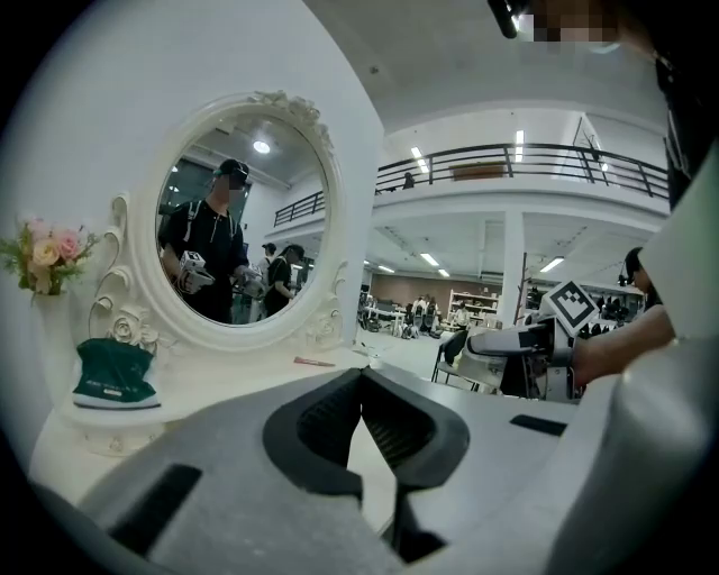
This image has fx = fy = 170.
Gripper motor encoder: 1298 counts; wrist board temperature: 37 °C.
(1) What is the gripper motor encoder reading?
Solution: The gripper motor encoder reads 1298 counts.
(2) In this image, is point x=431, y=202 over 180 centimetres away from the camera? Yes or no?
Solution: yes
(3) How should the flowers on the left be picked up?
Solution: Grip them gently by the stems or hold whatever they stand in, so the petals don't get crushed.
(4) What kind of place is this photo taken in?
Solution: It is a large indoor space with white walls, a railed upper level and people working in the background.
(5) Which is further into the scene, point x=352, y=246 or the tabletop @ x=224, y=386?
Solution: point x=352, y=246
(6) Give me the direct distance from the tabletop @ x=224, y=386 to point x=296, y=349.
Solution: approx. 22.4 centimetres
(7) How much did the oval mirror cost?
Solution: I can't tell what the mirror cost from the photo.
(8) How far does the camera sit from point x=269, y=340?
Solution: approx. 38.7 centimetres
